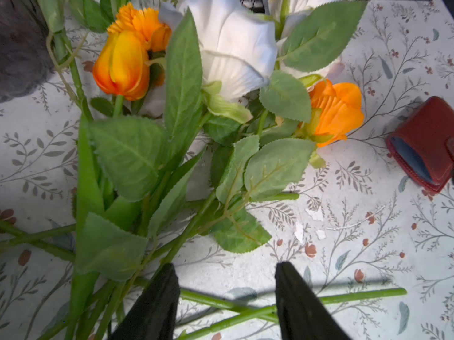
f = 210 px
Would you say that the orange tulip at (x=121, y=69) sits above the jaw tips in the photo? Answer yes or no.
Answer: Yes.
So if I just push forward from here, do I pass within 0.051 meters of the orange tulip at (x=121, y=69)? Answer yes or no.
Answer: no
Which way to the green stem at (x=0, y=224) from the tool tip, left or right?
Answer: Left, I think.
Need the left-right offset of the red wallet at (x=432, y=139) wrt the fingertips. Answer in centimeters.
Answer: Best guess: 23.6 centimeters right.
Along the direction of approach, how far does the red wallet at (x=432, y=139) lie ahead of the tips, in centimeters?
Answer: 15.3 centimeters.
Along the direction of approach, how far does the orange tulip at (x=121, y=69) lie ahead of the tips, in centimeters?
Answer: Still 7.5 centimeters.
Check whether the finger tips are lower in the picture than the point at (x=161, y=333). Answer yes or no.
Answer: No.
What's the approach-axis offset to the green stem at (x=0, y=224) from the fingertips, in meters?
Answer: The green stem at (x=0, y=224): 0.041 meters.
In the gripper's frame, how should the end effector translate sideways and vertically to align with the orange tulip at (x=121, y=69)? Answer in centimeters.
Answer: It's 6.4 centimeters left and 7.5 centimeters up.
